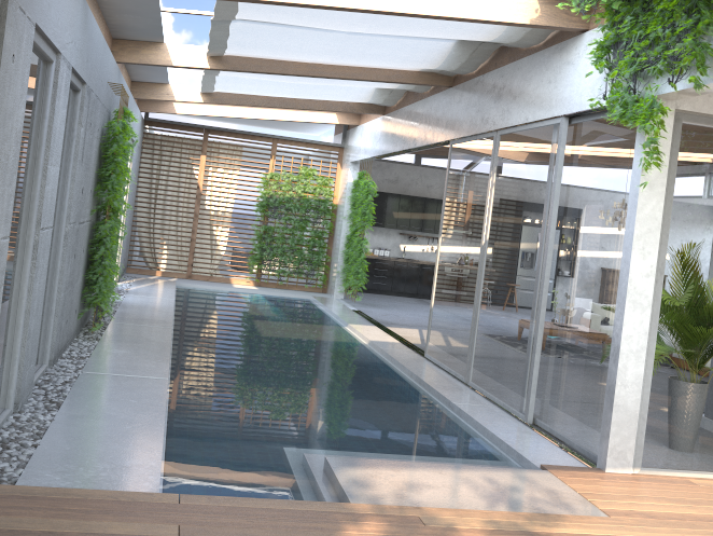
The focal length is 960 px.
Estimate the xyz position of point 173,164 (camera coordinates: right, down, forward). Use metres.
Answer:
(-3.77, -2.15, 19.86)

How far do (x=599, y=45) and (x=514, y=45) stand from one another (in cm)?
229

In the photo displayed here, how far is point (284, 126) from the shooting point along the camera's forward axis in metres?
19.7

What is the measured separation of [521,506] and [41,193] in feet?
12.5

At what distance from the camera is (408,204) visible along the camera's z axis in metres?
21.7

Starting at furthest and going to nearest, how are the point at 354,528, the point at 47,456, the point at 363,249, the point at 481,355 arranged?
the point at 363,249 > the point at 481,355 > the point at 47,456 > the point at 354,528

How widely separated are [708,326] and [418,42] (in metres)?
4.77

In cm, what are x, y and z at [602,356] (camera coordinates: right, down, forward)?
(189, 68, 729)

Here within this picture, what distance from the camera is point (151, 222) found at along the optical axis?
19436 mm

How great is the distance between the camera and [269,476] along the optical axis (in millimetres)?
6127

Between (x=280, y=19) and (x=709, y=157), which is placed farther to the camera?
(x=280, y=19)

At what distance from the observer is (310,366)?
420 inches

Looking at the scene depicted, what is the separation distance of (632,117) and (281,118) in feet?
40.4

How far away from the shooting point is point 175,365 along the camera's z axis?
976cm

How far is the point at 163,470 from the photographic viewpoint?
19.6 feet

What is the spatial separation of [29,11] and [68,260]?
3.78 m

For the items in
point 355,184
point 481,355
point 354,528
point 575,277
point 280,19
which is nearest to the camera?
point 354,528

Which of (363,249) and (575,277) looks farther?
(363,249)

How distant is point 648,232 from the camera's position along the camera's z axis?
6.79m

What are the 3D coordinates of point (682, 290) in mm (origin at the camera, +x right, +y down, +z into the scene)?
(2390, 167, 6925)

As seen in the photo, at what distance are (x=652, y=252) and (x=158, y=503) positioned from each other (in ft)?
12.6

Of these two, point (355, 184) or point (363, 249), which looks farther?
point (355, 184)

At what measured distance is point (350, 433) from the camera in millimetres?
7598
